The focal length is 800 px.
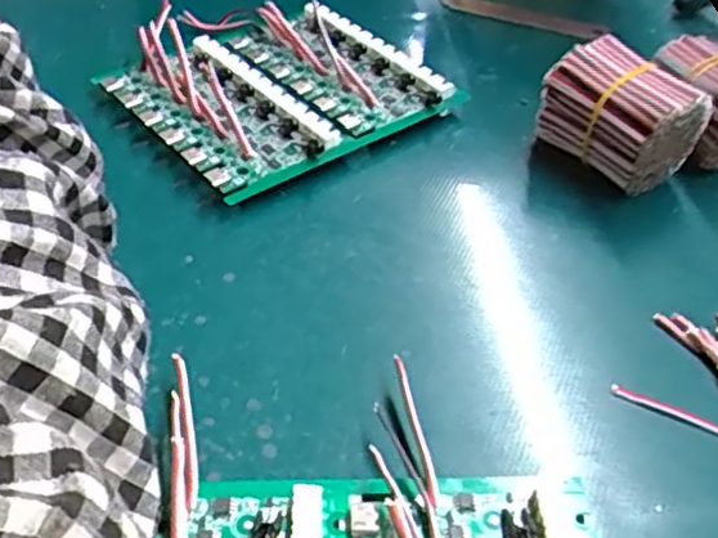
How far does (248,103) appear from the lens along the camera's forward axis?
332 millimetres

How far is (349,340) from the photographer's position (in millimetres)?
255

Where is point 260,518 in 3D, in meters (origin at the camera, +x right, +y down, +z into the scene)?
(-0.025, 0.064, 0.205)

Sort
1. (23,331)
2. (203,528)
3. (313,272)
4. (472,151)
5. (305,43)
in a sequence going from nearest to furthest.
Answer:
(23,331) → (203,528) → (313,272) → (472,151) → (305,43)

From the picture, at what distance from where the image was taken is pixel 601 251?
0.944 ft

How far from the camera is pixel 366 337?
0.256 m

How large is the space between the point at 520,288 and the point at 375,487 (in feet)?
0.319

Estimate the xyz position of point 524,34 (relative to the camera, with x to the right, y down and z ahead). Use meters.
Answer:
(0.085, -0.121, 0.414)

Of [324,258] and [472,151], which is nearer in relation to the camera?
[324,258]

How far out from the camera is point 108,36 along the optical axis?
541 millimetres

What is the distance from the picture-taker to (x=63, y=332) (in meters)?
0.171

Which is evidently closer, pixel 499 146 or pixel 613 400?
pixel 613 400

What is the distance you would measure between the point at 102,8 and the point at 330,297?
354 millimetres

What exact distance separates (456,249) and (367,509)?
0.110 meters

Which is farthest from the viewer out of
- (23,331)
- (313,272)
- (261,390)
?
(313,272)

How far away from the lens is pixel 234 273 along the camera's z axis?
0.275 metres

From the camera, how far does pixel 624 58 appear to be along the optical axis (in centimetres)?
29.8

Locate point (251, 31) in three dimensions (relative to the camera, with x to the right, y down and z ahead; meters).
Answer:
(-0.050, -0.111, 0.380)

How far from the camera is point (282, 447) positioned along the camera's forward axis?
225 mm

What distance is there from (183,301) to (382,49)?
0.160m

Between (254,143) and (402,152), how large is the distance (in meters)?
0.061

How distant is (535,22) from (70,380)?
32.7 cm

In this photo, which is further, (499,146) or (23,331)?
(499,146)
